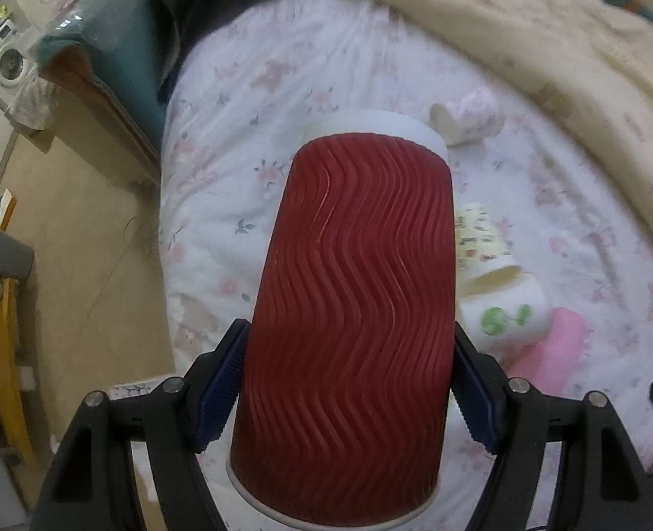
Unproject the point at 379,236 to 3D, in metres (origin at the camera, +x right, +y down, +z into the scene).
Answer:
(0.016, -0.009, 0.091)

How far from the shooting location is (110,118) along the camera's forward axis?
0.251m

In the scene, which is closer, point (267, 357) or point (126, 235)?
point (267, 357)

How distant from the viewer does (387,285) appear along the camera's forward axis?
0.088m

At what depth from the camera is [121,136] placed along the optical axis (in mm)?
291

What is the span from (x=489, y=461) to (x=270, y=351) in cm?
28.8

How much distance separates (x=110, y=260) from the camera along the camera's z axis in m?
0.800

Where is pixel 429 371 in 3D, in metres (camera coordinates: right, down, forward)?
(0.032, 0.033, 0.085)

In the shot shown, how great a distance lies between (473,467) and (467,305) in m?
0.177

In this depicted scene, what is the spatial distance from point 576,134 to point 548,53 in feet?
0.420

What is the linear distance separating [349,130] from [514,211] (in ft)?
0.923

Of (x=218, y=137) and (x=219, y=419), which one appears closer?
(x=219, y=419)

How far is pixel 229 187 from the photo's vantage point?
0.290m

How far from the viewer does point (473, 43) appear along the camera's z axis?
1.038ft

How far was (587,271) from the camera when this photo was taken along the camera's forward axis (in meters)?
0.267

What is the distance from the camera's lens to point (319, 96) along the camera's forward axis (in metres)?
0.321

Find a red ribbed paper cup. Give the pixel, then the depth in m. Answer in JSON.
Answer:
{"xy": [353, 324], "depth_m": 0.085}

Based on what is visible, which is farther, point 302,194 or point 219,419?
point 302,194
